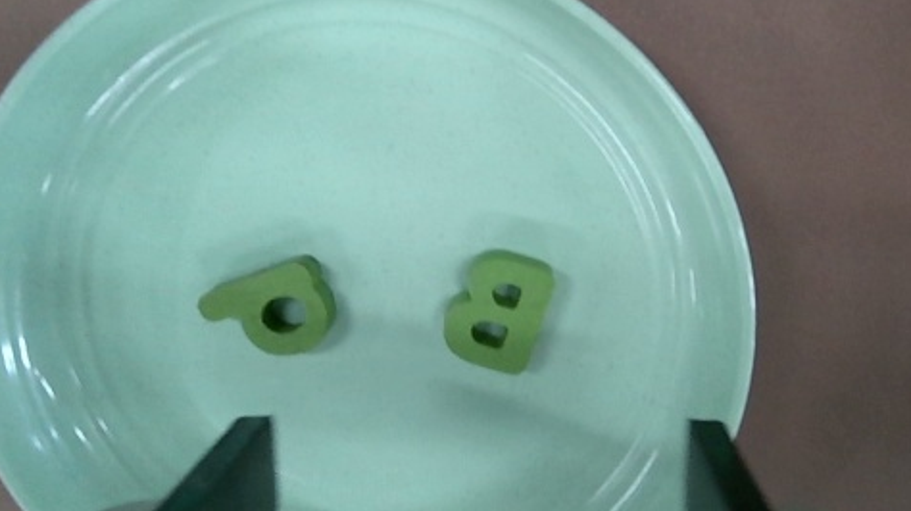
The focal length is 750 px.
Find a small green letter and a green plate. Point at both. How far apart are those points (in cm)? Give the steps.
Small green letter: at (492, 321), depth: about 19.4 cm
Green plate: at (377, 108), depth: about 19.2 cm
Gap in the image plane: about 6.3 cm
Depth gap = 19.4 - 19.2 = 0.2 cm
Distance = sqrt(gap in the image plane^2 + depth gap^2) = sqrt(6.3^2 + 0.2^2) = 6.3 cm
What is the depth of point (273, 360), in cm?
20.7
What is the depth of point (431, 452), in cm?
21.3
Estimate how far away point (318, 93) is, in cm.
19.1
